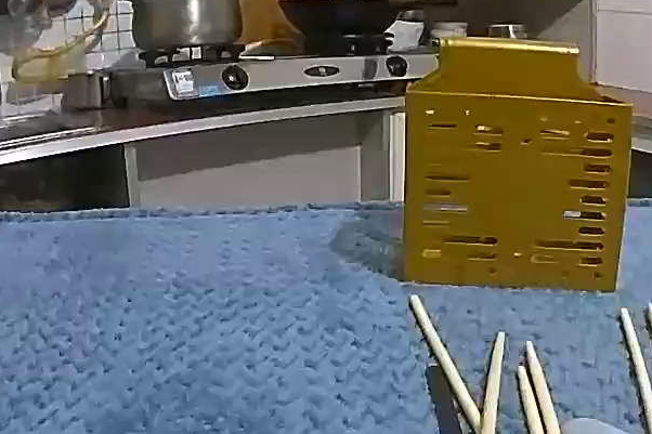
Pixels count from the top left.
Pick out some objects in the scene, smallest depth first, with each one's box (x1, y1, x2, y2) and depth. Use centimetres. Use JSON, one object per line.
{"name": "yellow utensil holder", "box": [403, 38, 633, 291], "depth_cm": 40.9}
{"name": "gas stove", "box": [64, 49, 439, 107], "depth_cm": 137.0}

